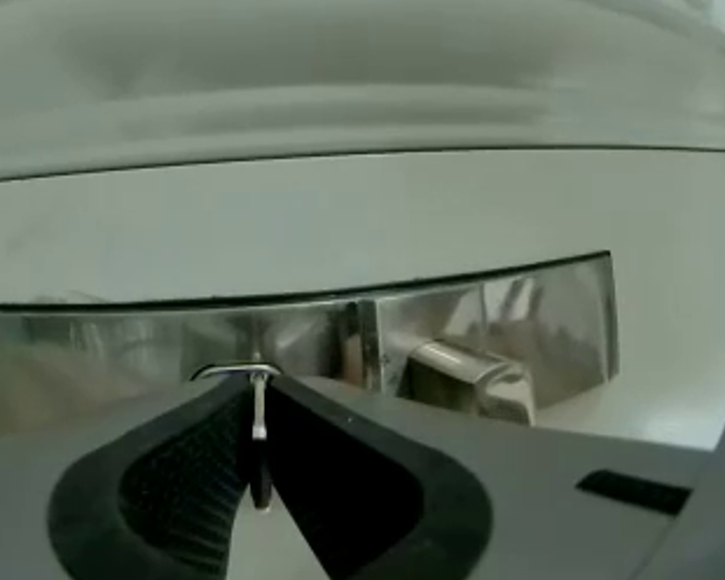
- Could you estimate how far the surface at (373, 132) is from the camera (centimeters)? Round it.
- 14 cm
- how far away is the surface at (199, 216) from the surface at (382, 143)
In centimeters, please. Round it.
- 8 cm
- How far into the scene is the surface at (87, 433), counting from the camera (centimeters)? Round it.
- 6 cm
- What's the depth to the surface at (382, 143) (centimeters)? Round it.
- 14 cm
